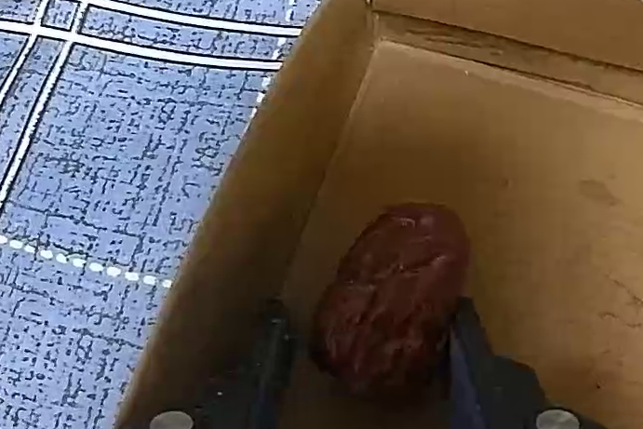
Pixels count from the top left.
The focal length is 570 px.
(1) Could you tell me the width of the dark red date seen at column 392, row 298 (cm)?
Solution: Around 2.6 cm.
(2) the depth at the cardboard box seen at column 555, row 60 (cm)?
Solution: Around 15.5 cm.
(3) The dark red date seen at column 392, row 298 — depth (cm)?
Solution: Around 10.9 cm.
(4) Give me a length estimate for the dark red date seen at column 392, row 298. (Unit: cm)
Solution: Around 4.3 cm.
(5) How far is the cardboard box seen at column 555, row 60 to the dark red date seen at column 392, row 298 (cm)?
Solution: Around 8.7 cm.
